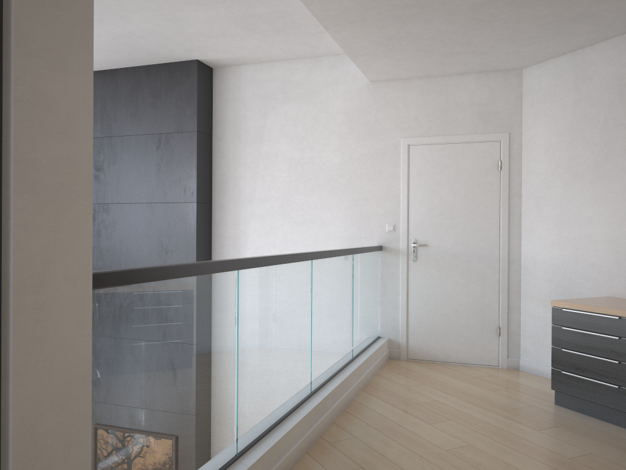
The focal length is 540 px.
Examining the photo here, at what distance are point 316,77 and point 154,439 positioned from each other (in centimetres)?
435

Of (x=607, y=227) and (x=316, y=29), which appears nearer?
(x=607, y=227)

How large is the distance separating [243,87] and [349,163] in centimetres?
145

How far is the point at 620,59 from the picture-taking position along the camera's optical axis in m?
4.03

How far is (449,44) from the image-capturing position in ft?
13.9

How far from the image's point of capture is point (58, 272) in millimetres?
1330

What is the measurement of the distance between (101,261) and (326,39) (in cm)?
338

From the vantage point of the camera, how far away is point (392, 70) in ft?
16.2

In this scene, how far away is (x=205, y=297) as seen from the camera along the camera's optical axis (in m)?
2.17

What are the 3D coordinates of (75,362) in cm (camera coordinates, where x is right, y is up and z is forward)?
(-61, -33, 138)

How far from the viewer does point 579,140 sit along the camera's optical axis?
14.3 ft

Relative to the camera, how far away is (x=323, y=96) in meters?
5.48

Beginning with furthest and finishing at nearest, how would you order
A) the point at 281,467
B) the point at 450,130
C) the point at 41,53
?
the point at 450,130
the point at 281,467
the point at 41,53

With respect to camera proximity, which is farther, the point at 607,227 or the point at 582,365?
the point at 607,227

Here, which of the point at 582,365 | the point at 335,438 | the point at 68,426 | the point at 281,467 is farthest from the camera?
the point at 582,365

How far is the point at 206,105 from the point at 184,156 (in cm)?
61

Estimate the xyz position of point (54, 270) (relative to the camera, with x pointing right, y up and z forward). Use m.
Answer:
(-0.63, -0.09, 1.32)

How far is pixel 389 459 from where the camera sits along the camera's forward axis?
2.92 m

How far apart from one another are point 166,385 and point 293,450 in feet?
3.78

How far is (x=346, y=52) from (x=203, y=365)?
3.14m

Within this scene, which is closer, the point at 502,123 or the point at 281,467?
the point at 281,467

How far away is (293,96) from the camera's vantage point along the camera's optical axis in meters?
5.59

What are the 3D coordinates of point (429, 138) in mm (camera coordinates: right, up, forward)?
(1101, 916, 5128)
